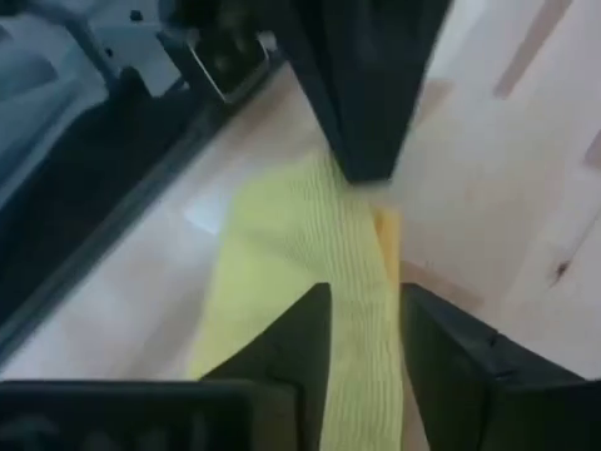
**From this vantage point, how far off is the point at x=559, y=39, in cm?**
19.8 centimeters.

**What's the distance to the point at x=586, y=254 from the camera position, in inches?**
5.6 inches.

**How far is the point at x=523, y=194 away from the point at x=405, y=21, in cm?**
9.7 centimeters.

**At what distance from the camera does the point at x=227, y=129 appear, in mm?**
248 millimeters.

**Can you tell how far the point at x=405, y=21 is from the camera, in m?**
0.103 meters.

